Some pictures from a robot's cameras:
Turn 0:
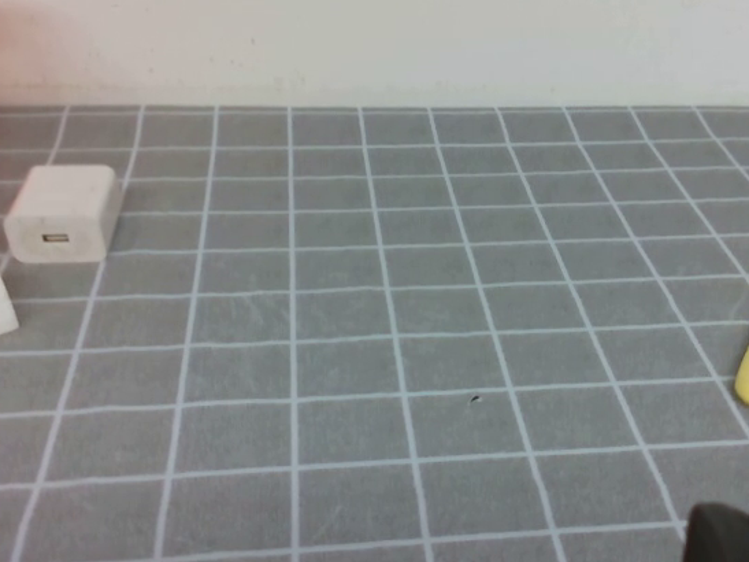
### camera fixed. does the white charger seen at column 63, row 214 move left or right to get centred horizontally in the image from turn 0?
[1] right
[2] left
[1] right

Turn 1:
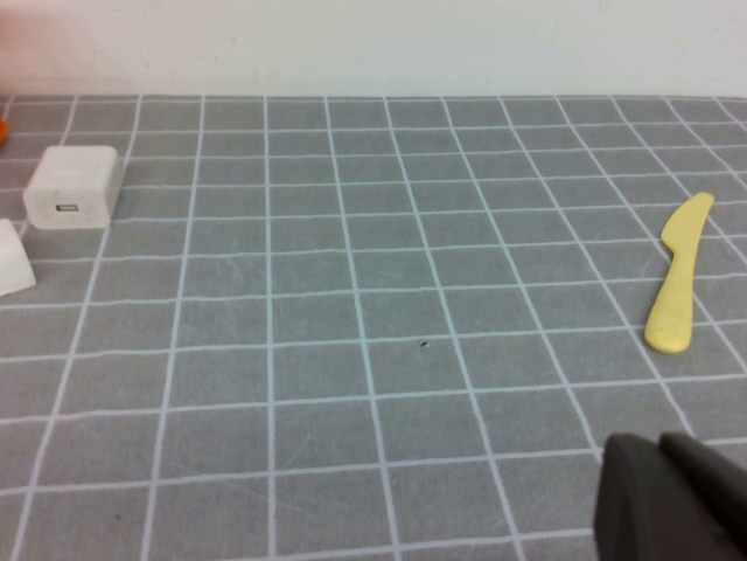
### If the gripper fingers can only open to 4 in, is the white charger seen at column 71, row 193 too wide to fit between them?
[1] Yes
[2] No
[2] No

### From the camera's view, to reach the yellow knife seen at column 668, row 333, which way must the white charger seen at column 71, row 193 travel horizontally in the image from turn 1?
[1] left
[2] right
[2] right

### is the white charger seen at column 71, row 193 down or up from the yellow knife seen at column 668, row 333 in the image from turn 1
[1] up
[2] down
[1] up

